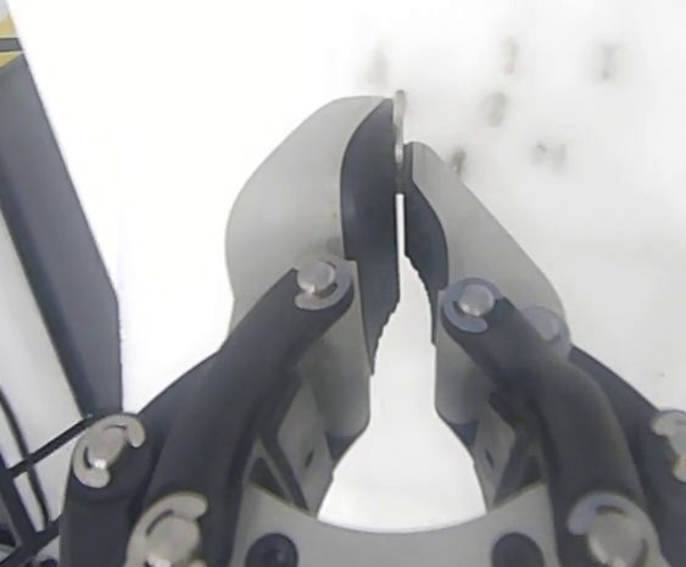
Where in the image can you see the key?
(400,103)

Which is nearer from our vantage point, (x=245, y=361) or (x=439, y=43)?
(x=245, y=361)

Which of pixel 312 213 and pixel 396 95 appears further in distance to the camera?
pixel 396 95

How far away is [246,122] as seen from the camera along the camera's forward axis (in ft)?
0.708

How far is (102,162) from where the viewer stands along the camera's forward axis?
0.875ft

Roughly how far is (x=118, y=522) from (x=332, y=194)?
0.057 metres

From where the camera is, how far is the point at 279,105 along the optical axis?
0.205m

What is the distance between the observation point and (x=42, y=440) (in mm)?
1642

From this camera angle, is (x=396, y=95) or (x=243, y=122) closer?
(x=396, y=95)

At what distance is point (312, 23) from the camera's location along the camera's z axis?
0.185 metres

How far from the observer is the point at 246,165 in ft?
0.734

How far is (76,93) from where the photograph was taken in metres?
0.260

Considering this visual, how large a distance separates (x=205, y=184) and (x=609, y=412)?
193 millimetres

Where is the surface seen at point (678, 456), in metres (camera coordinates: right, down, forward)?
(0.042, 0.022, 0.074)

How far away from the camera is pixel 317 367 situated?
0.309 ft

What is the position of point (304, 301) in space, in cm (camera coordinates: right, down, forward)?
(-0.6, 0.3, 9.5)

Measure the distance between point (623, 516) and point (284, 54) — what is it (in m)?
0.175
